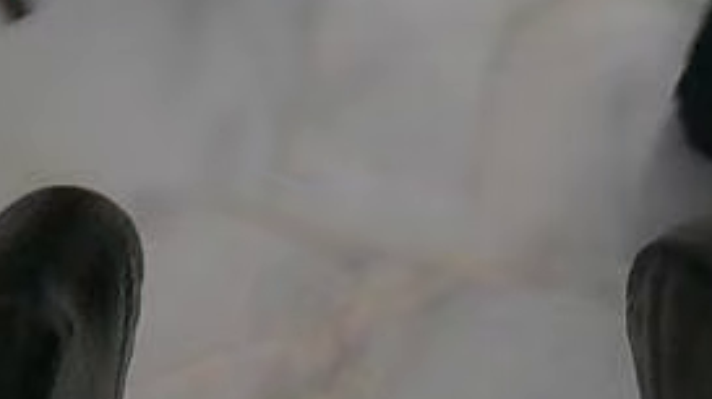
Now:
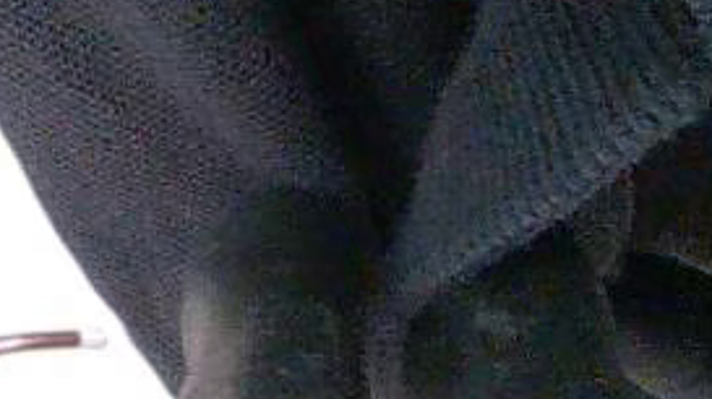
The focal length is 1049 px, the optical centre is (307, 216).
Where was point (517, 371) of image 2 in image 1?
moved
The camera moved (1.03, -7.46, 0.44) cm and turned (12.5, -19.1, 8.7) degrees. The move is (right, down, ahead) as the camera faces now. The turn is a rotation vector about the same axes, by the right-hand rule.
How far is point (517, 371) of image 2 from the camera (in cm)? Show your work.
In image 1: it moved, so can't triangulate
Estimated depth: about 6.5 cm
